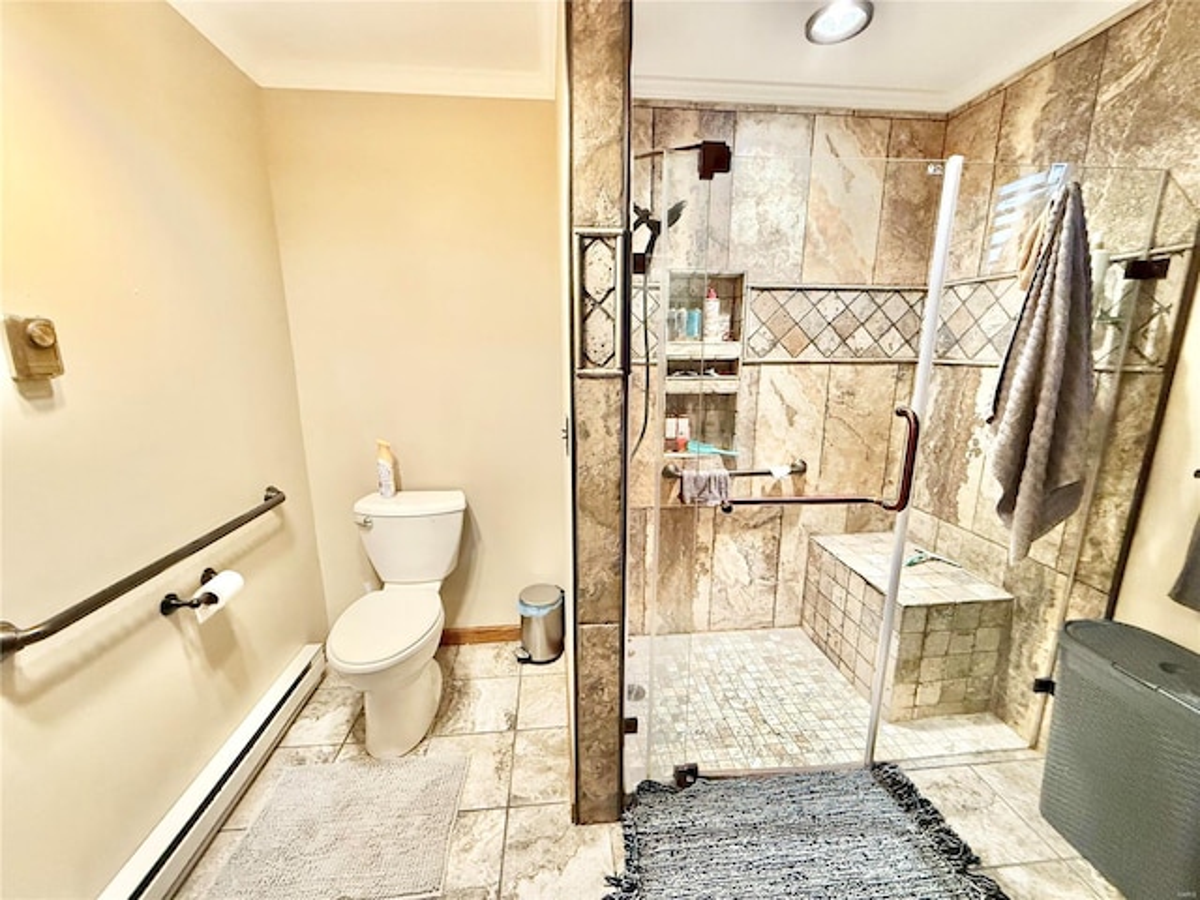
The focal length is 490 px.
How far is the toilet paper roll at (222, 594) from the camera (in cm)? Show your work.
Opposite edges: (195, 615), (242, 576)
Actual span ≈ 17.6 cm
Span in the image = √((242 − 195)² + (615 − 576)²) = 61 px
Distance = focal length × actual span / span in the image = 490 × 17.6 / 61 = 141.4 cm
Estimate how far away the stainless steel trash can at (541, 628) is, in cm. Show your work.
Opposite edges: (541, 583), (541, 664)
Actual span ≈ 35.5 cm
Span in the image = 664 − 583 = 81 px
Distance = focal length × actual span / span in the image = 490 × 35.5 / 81 = 214.8 cm
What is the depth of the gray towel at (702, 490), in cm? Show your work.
Opposite edges: (679, 487), (730, 487)
Actual span ≈ 16.8 cm
Span in the image = 730 − 679 = 51 px
Distance = focal length × actual span / span in the image = 490 × 16.8 / 51 = 161.4 cm
